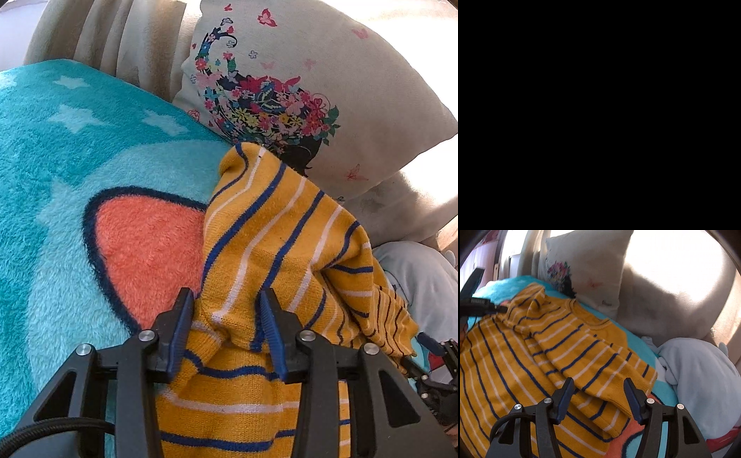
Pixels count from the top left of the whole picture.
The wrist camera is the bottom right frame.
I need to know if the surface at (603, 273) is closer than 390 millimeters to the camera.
yep
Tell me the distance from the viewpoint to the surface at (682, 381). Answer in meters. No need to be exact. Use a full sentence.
Measured from the camera, the surface at (682, 381) is 0.18 meters away.
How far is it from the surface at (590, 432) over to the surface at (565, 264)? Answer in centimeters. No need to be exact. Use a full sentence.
From the surface at (590, 432) to the surface at (565, 264) it is 41 centimeters.
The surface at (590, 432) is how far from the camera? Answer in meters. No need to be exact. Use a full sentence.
The surface at (590, 432) sits 0.12 meters from the camera.
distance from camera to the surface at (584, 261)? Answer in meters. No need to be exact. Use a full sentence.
The surface at (584, 261) has a depth from the camera of 0.22 meters.
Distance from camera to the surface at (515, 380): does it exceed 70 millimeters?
yep
